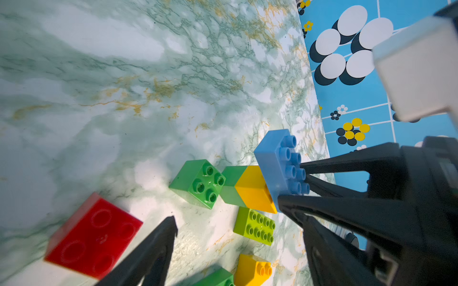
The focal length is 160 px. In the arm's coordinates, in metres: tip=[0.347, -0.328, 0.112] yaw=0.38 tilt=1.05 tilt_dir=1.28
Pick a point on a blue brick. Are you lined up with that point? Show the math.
Blue brick: pixel (277, 157)
Spot straight below the gripper: (166, 208)
Gap right in the picture: about 0.027 m
Gap up in the picture: about 0.039 m
Picture right, in the arm's axes = (cos(yaw), sin(yaw)) = (cos(0.38), sin(0.38)) = (0.929, 0.371)
Picture up, in the arm's axes = (-sin(yaw), cos(yaw)) = (-0.371, 0.929)
Move = gap right * picture right + gap up * picture up = 0.027 * (0.929, 0.371) + 0.039 * (-0.371, 0.929) = (0.011, 0.046) m
New position = tip + move = (0.347, -0.328) + (0.011, 0.046) = (0.358, -0.282) m
Distance to move = sqrt(0.011^2 + 0.046^2) = 0.047 m
Lined up (within 0.02 m)? 0.047 >= 0.02, so no
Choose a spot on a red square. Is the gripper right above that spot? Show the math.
Red square: pixel (88, 244)
Spot straight below the gripper: (166, 208)
Gap right in the picture: about -0.059 m
Gap up in the picture: about -0.008 m
Picture right, in the arm's axes = (cos(yaw), sin(yaw)) = (cos(0.38), sin(0.38)) = (0.929, 0.371)
Picture up, in the arm's axes = (-sin(yaw), cos(yaw)) = (-0.371, 0.929)
Move = gap right * picture right + gap up * picture up = -0.059 * (0.929, 0.371) + (-0.008) * (-0.371, 0.929) = (-0.052, -0.029) m
New position = tip + move = (0.347, -0.328) + (-0.052, -0.029) = (0.295, -0.357) m
Distance to move = sqrt((-0.052)^2 + (-0.029)^2) = 0.060 m
Lined up (within 0.02 m)? 0.060 >= 0.02, so no
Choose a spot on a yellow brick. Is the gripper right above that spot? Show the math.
Yellow brick: pixel (252, 189)
Spot straight below the gripper: (166, 208)
Gap right in the picture: about 0.052 m
Gap up in the picture: about 0.018 m
Picture right, in the arm's axes = (cos(yaw), sin(yaw)) = (cos(0.38), sin(0.38)) = (0.929, 0.371)
Picture up, in the arm's axes = (-sin(yaw), cos(yaw)) = (-0.371, 0.929)
Move = gap right * picture right + gap up * picture up = 0.052 * (0.929, 0.371) + 0.018 * (-0.371, 0.929) = (0.042, 0.036) m
New position = tip + move = (0.347, -0.328) + (0.042, 0.036) = (0.389, -0.292) m
Distance to move = sqrt(0.042^2 + 0.036^2) = 0.055 m
Lined up (within 0.02 m)? 0.055 >= 0.02, so no
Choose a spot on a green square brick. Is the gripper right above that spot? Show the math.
Green square brick: pixel (217, 277)
Spot straight below the gripper: (166, 208)
Gap right in the picture: about 0.060 m
Gap up in the picture: about -0.070 m
Picture right, in the arm's axes = (cos(yaw), sin(yaw)) = (cos(0.38), sin(0.38)) = (0.929, 0.371)
Picture up, in the arm's axes = (-sin(yaw), cos(yaw)) = (-0.371, 0.929)
Move = gap right * picture right + gap up * picture up = 0.060 * (0.929, 0.371) + (-0.070) * (-0.371, 0.929) = (0.082, -0.043) m
New position = tip + move = (0.347, -0.328) + (0.082, -0.043) = (0.429, -0.371) m
Distance to move = sqrt(0.082^2 + (-0.043)^2) = 0.093 m
Lined up (within 0.02 m)? 0.093 >= 0.02, so no
